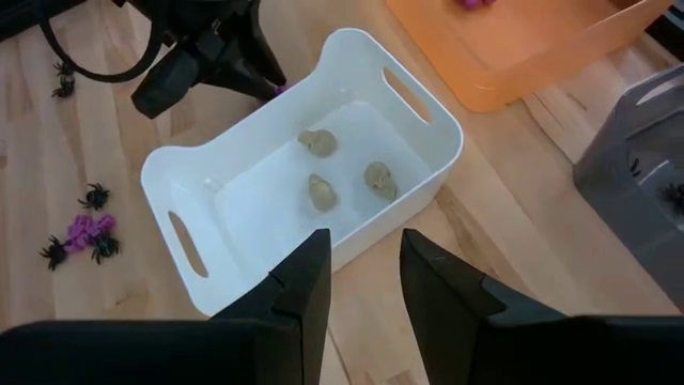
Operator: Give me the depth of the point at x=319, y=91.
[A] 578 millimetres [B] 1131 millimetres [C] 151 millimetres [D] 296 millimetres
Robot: D
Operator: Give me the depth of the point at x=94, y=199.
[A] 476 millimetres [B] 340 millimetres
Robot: B
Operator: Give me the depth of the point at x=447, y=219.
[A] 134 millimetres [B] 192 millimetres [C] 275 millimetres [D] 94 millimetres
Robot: C
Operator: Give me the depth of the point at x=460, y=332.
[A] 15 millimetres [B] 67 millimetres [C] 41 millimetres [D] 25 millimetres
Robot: B
